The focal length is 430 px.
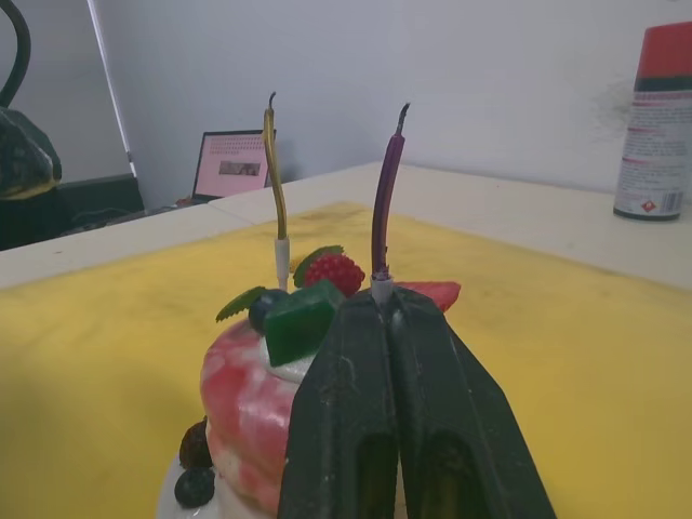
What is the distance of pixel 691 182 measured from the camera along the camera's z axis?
45.0 cm

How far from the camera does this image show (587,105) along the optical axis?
528mm

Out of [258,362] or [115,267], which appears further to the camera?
[115,267]

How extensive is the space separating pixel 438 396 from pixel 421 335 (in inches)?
0.54

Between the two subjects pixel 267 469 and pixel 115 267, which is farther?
pixel 115 267

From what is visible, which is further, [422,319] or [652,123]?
[652,123]

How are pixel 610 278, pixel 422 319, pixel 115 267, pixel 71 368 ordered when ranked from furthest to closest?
pixel 115 267
pixel 610 278
pixel 71 368
pixel 422 319

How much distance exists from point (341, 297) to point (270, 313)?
17mm

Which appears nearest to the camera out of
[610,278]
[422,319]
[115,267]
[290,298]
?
[422,319]

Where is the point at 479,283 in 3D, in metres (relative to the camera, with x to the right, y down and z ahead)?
(0.092, 0.019, 0.293)

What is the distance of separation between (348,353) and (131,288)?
311 mm

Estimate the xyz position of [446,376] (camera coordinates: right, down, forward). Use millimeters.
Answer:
(15, 19, 66)

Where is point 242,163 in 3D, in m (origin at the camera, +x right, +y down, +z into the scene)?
(-0.263, -0.236, 1.069)

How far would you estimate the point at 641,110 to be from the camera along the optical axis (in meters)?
0.40

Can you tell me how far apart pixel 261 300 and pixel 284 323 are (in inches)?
0.65

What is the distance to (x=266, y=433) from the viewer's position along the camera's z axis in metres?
0.09

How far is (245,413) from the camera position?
0.327 feet

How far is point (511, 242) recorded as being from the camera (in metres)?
0.38

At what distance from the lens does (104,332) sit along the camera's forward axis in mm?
269

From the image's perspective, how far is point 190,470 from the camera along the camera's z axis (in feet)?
0.45

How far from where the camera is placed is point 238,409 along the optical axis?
0.333ft

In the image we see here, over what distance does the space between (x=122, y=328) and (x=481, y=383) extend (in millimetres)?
267

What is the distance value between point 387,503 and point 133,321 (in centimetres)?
26.3
